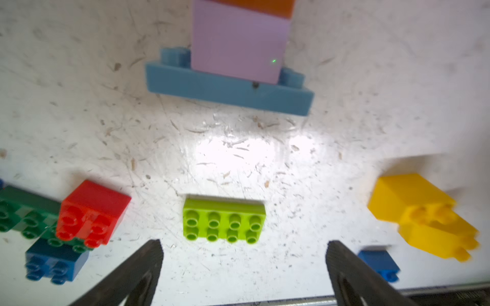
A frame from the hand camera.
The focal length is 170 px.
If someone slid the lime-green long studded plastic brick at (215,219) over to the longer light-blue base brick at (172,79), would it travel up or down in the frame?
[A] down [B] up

[B] up

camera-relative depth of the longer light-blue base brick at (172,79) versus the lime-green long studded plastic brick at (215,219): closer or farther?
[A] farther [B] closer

[B] closer

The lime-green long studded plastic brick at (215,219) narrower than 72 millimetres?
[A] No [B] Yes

[B] Yes

